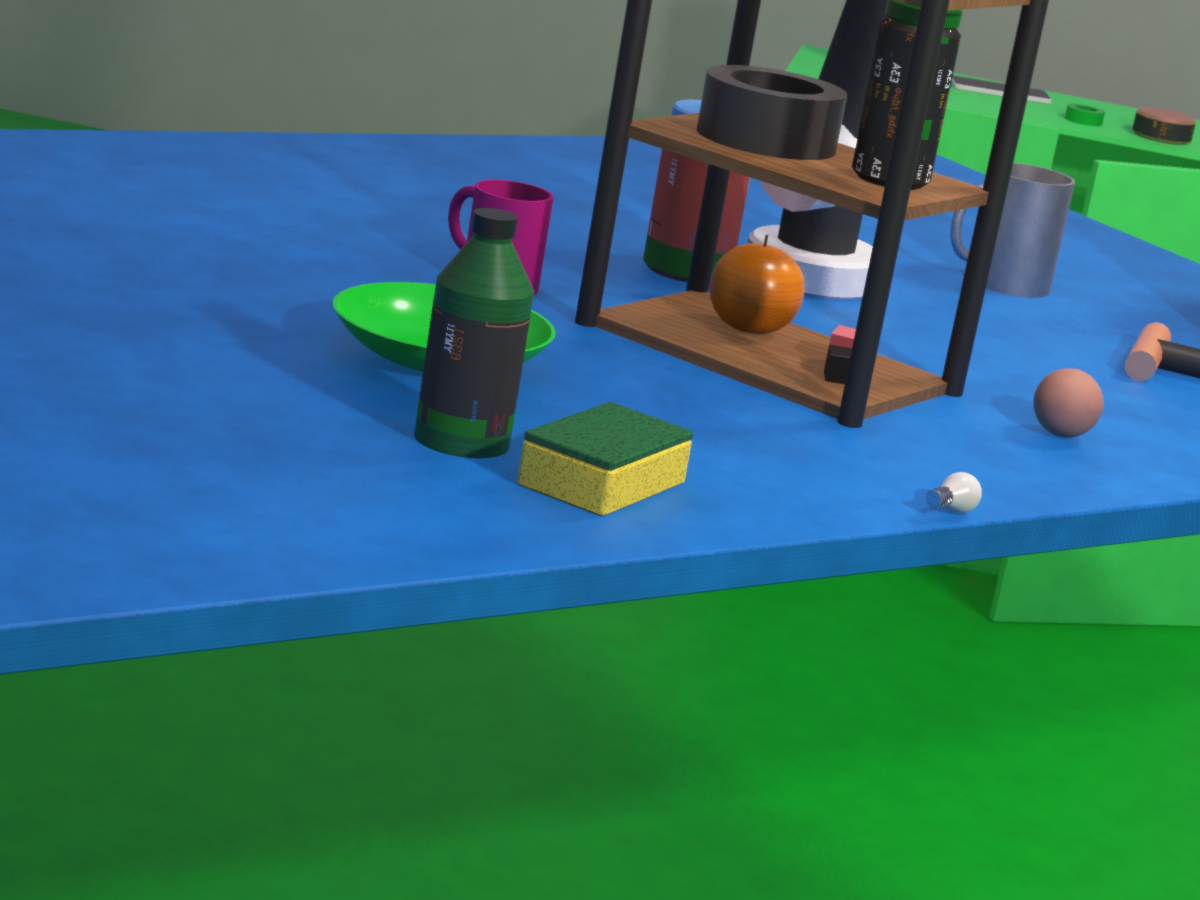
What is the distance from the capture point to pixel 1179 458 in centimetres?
198.5

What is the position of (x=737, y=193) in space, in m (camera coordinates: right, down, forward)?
(0.120, -0.225, 2.223)

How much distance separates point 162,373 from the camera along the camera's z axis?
178.8 centimetres

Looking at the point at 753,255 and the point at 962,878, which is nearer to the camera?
the point at 753,255

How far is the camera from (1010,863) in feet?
9.536

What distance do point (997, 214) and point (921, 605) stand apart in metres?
1.679

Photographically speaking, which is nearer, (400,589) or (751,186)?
(400,589)

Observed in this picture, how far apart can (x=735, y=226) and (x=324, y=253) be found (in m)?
0.366

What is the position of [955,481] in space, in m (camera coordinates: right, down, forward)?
(0.247, 0.022, 1.766)

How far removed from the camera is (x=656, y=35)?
5.200 metres

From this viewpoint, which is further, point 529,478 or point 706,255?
point 706,255

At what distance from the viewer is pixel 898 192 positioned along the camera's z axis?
1863 mm

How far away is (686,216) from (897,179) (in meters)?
0.384

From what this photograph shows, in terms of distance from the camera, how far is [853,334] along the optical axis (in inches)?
79.66

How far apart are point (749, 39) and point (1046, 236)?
0.416 meters

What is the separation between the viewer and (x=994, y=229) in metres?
1.999

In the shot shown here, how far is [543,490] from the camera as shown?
1.678 meters
